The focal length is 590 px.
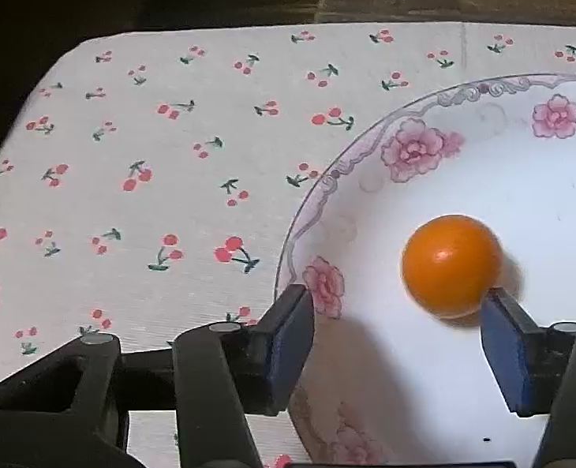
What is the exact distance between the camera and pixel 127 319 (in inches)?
8.74

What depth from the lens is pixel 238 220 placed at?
0.784ft

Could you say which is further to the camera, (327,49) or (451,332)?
(327,49)

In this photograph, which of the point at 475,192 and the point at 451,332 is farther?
the point at 475,192

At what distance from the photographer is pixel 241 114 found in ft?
0.896

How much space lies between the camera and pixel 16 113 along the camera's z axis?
1.110ft

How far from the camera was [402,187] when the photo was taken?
211 millimetres

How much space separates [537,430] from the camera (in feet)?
0.539

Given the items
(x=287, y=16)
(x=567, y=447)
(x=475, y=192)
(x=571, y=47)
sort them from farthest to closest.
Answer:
(x=287, y=16), (x=571, y=47), (x=475, y=192), (x=567, y=447)

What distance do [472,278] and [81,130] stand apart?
0.693 feet

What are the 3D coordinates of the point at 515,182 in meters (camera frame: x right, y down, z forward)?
(0.086, -0.019, 0.211)

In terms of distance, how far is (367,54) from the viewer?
0.276m

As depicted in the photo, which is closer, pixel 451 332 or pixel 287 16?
pixel 451 332

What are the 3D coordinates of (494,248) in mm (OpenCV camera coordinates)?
(62, 5, 171)

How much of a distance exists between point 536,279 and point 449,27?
0.149 metres

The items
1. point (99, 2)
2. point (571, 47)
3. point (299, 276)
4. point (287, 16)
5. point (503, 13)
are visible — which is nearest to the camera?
point (299, 276)

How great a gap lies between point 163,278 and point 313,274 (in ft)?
0.233

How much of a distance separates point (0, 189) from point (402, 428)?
0.221 m

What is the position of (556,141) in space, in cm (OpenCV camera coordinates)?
(10.4, -3.5, 21.0)

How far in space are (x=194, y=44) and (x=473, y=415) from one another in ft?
0.769

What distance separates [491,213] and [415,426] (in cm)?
8.5

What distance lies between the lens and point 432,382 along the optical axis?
180mm

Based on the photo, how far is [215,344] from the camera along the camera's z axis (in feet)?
0.351
